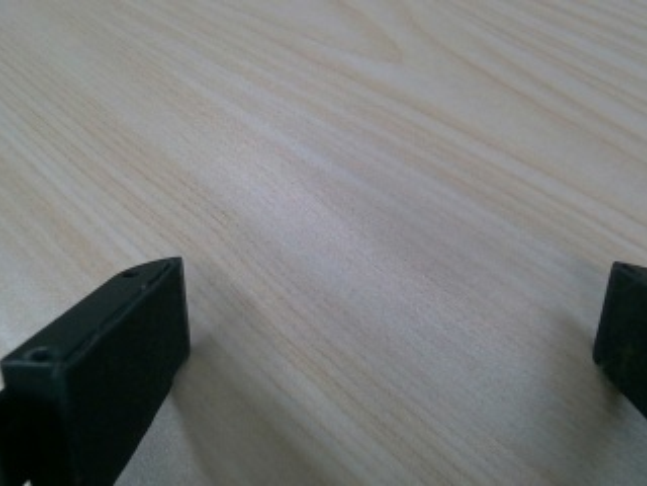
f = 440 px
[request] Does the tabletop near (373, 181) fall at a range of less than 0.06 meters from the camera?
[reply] nope
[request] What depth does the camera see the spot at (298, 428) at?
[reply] about 0.090 meters
